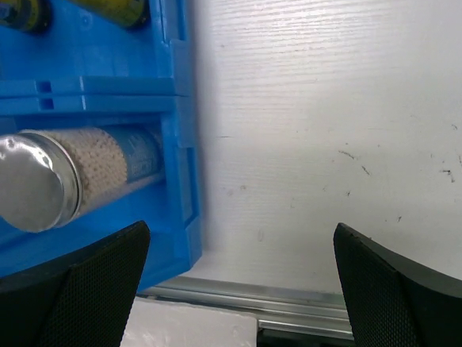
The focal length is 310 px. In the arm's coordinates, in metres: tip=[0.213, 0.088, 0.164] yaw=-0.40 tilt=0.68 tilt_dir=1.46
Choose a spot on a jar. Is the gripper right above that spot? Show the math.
Jar: pixel (59, 174)
Spot straight below the gripper: (284, 174)
Gap right in the picture ~ -0.103 m
Gap up in the picture ~ 0.021 m
Picture right, in the arm's axes = (cos(yaw), sin(yaw)) = (cos(-0.40), sin(-0.40)) = (0.921, -0.389)
Picture up, in the arm's axes = (-sin(yaw), cos(yaw)) = (0.389, 0.921)
Move = gap right * picture right + gap up * picture up = -0.103 * (0.921, -0.389) + 0.021 * (0.389, 0.921) = (-0.087, 0.059) m
Goal = tip + move = (0.213, 0.088) + (-0.087, 0.059) = (0.126, 0.147) m
Length of the move = sqrt((-0.087)**2 + 0.059**2) = 0.105 m
Lined up (within 0.02 m)? 0.105 >= 0.02, so no
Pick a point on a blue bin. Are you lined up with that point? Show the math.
Blue bin: pixel (89, 90)
Spot straight below the gripper: (284, 174)
Gap right in the picture ~ -0.115 m
Gap up in the picture ~ 0.069 m
Picture right, in the arm's axes = (cos(yaw), sin(yaw)) = (cos(-0.40), sin(-0.40)) = (0.921, -0.389)
Picture up, in the arm's axes = (-sin(yaw), cos(yaw)) = (0.389, 0.921)
Move = gap right * picture right + gap up * picture up = -0.115 * (0.921, -0.389) + 0.069 * (0.389, 0.921) = (-0.079, 0.108) m
Goal = tip + move = (0.213, 0.088) + (-0.079, 0.108) = (0.134, 0.196) m
Length of the move = sqrt((-0.079)**2 + 0.108**2) = 0.134 m
Lined up (within 0.02 m)? 0.134 >= 0.02, so no
